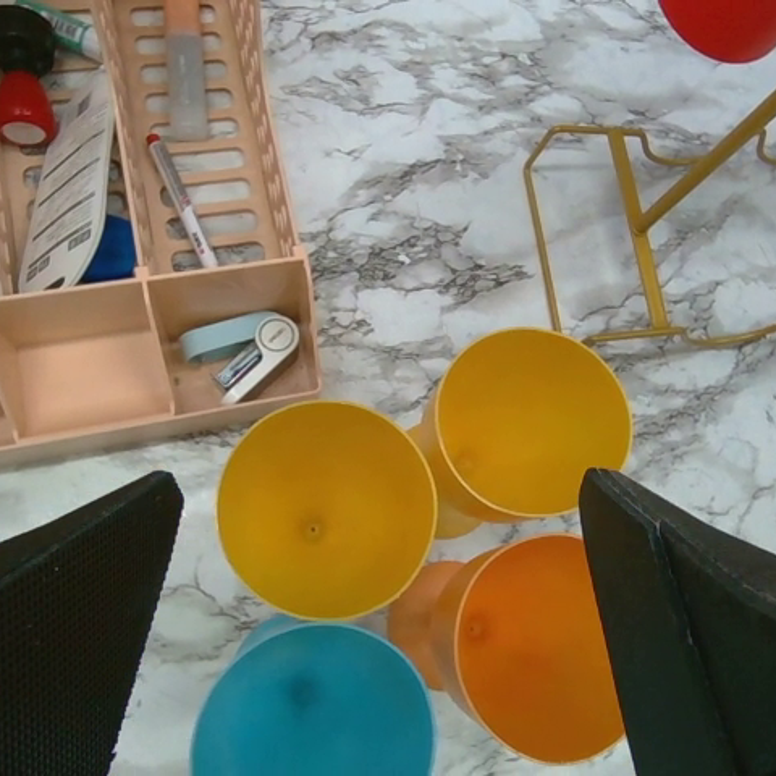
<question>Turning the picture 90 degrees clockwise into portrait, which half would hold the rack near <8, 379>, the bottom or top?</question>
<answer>Top</answer>
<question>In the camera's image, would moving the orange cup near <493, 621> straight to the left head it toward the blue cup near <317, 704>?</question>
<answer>Yes</answer>
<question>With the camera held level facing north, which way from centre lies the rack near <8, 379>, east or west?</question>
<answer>West</answer>
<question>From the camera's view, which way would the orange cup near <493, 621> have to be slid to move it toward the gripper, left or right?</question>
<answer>Left</answer>
